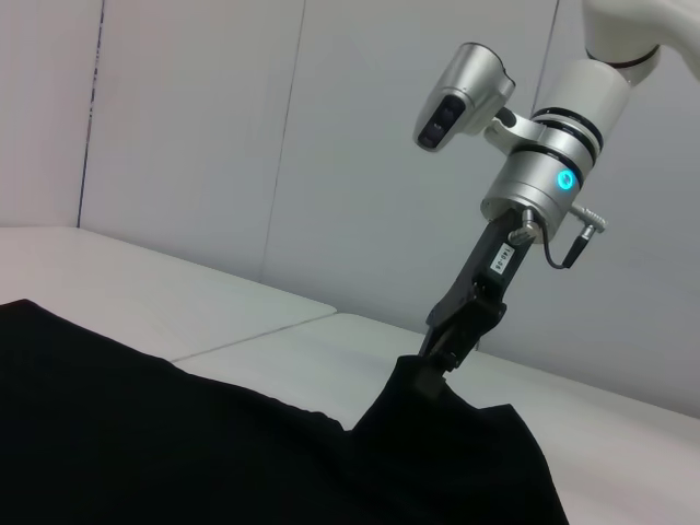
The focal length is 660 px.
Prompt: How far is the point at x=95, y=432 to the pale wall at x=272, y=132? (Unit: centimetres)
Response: Around 63.9 centimetres, point to point.

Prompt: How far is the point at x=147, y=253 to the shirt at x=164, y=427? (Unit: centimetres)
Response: Around 64.8 centimetres, point to point.

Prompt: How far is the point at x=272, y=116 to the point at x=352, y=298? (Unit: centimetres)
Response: Around 30.6 centimetres, point to point.

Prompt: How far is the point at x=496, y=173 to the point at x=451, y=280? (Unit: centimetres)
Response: Around 15.7 centimetres, point to point.

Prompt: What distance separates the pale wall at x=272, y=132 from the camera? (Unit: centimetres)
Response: It's about 102.8 centimetres away.

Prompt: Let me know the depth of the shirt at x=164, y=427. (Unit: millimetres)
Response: Roughly 499 millimetres from the viewpoint.

